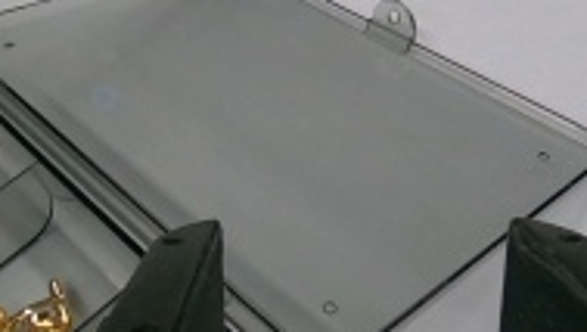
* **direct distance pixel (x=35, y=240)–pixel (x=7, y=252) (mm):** 9
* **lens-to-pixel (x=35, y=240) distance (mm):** 216
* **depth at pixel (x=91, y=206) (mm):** 164
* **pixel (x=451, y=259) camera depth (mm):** 188
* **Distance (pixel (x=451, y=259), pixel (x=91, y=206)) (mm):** 98
